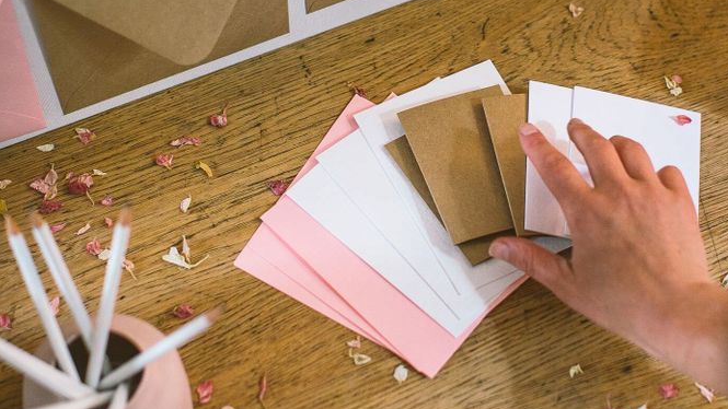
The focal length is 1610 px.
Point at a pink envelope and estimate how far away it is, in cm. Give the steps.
Pixel: (347, 279)
Endpoints: (268, 211), (443, 364)
Size in pixels = sqrt((443 - 268)^2 + (364 - 211)^2) = 232 px
Actual size: about 14.1 cm
Distance from the camera = focal length * actual size / size in pixels = 1610 * 14.1 / 232 = 97.8 cm
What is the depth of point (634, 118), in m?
1.04
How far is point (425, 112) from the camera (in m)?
1.02
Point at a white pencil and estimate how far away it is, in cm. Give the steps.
Pixel: (108, 300)
Endpoints: (91, 385), (126, 210)
Size in pixels = sqrt((126 - 91)^2 + (385 - 210)^2) = 178 px
Actual size: about 9.2 cm
Distance from the camera = focal length * actual size / size in pixels = 1610 * 9.2 / 178 = 83.2 cm
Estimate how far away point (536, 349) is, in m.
0.96
